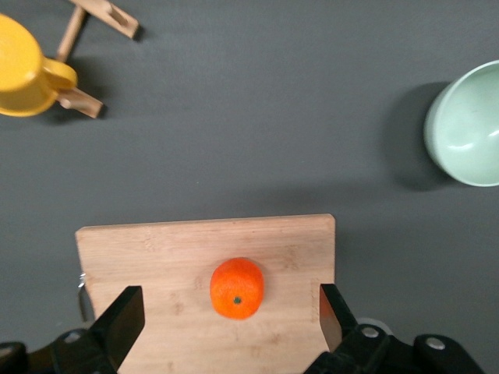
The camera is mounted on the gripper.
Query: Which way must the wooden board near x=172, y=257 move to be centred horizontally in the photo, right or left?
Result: right
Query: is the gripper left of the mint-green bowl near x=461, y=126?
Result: yes
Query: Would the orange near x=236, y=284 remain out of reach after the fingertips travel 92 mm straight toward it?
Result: yes
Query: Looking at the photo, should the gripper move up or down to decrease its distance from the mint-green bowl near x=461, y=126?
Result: up
